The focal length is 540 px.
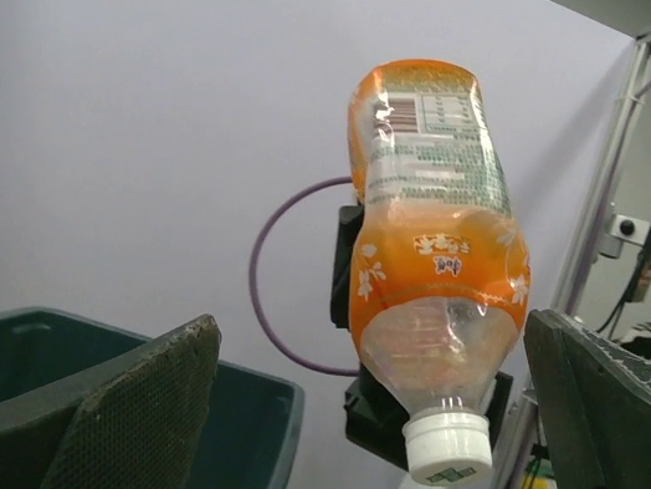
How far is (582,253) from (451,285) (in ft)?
2.198

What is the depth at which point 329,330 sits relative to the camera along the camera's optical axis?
81.1 cm

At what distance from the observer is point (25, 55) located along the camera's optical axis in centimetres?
77.3

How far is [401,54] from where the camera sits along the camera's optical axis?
764 millimetres

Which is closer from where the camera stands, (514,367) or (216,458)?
(216,458)

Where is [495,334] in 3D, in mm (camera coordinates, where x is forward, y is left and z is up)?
(191, -62, -33)

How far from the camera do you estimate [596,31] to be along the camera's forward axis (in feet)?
2.470

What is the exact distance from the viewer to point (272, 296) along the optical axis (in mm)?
807

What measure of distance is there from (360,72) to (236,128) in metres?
0.194

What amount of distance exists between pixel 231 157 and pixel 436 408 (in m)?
0.647

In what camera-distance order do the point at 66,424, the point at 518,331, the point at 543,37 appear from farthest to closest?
1. the point at 543,37
2. the point at 518,331
3. the point at 66,424

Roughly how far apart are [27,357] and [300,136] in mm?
425

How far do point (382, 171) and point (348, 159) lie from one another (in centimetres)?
57.6

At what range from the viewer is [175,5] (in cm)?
76.2

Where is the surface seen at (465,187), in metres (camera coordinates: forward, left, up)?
(0.205, -0.055, 0.022)

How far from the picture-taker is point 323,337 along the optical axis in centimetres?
81.3

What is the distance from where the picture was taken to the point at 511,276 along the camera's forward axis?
0.191 m

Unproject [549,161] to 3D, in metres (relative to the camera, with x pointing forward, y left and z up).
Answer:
(0.775, -0.342, 0.127)

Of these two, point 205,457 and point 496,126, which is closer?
point 205,457

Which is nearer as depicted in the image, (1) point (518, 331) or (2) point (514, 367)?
(1) point (518, 331)

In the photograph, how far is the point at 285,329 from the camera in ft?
2.665

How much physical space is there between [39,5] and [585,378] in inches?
33.99

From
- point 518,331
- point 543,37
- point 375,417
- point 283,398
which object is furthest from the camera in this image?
point 543,37
